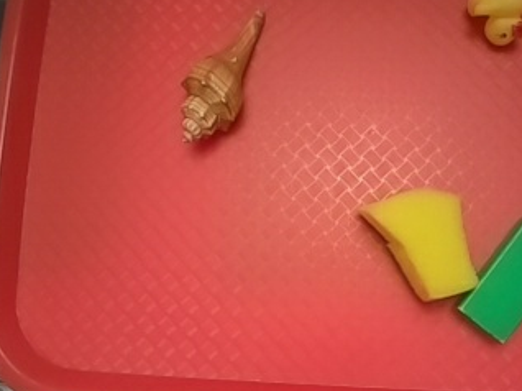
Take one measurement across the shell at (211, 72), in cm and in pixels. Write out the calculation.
Physical span ≈ 2.6 cm
Edges: (193, 68), (242, 81)
Apparent span = sqrt((242 - 193)^2 + (81 - 68)^2) = 51 px
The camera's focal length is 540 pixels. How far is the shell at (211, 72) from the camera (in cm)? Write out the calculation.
Distance = focal length * physical span / apparent span = 540 * 2.6 / 51 = 27.5 cm
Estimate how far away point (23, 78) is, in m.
0.301
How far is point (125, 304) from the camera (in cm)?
29.4
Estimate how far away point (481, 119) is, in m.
0.296
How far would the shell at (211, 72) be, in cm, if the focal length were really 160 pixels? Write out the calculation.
Distance = focal length * physical span / apparent span = 160 * 2.6 / 51 = 8.2 cm
